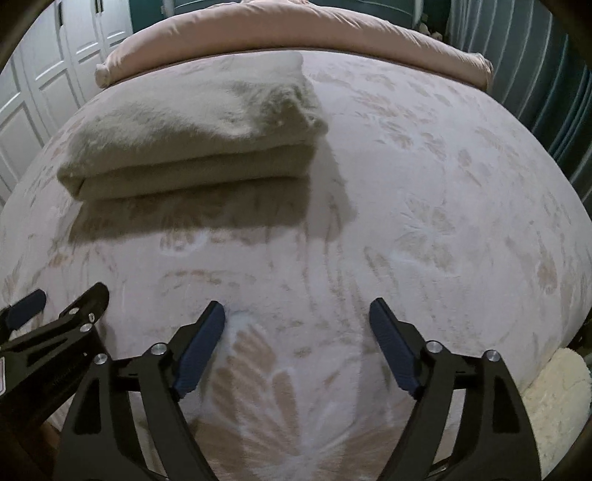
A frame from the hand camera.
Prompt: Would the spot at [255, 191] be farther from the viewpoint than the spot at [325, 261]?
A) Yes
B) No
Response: A) Yes

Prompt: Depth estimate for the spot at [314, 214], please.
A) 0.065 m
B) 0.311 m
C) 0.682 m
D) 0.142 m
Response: D) 0.142 m

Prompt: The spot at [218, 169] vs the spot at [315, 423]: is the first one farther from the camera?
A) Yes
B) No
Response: A) Yes

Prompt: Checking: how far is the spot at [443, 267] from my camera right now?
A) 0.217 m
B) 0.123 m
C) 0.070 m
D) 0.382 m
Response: B) 0.123 m

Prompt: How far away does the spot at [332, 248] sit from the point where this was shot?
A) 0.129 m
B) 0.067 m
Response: A) 0.129 m

